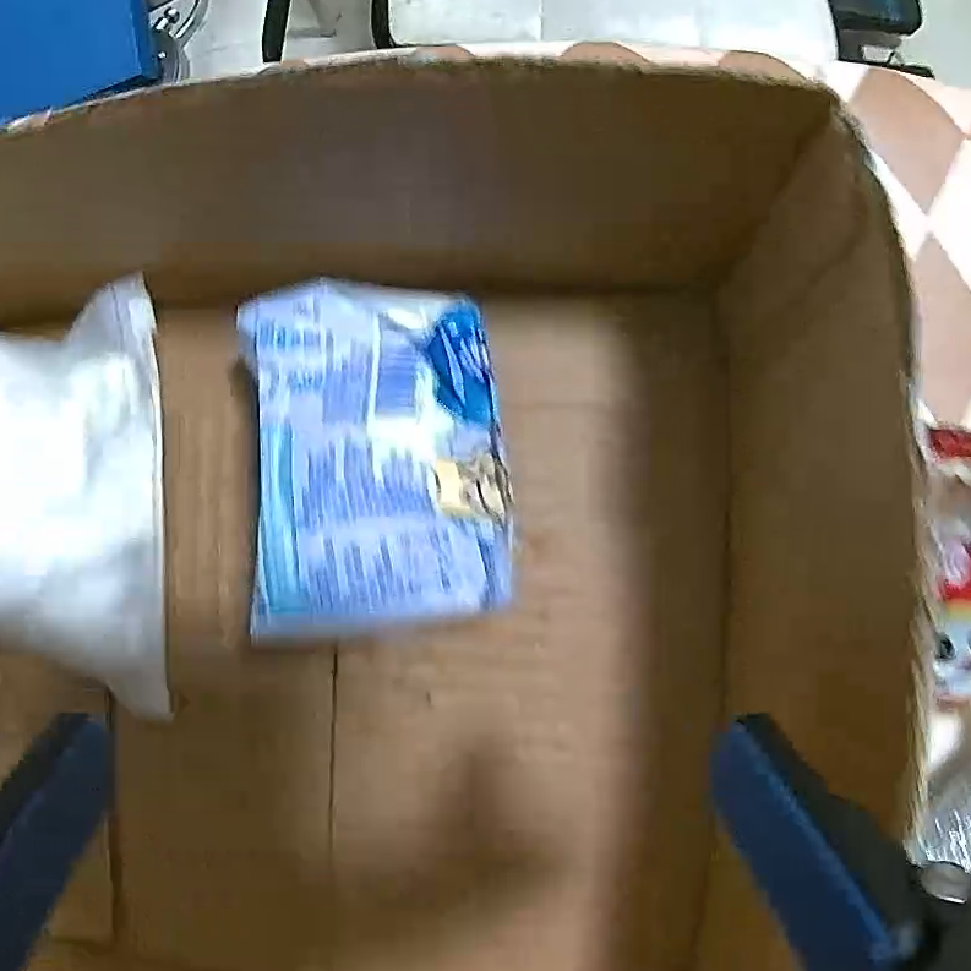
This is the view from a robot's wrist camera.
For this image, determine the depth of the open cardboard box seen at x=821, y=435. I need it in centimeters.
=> 14.5 centimeters.
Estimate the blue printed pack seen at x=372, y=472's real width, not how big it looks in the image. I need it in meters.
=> 0.069 meters.
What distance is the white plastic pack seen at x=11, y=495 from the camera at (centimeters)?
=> 19.2 centimeters.
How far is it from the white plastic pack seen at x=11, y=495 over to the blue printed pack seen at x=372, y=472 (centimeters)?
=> 10.2 centimeters.
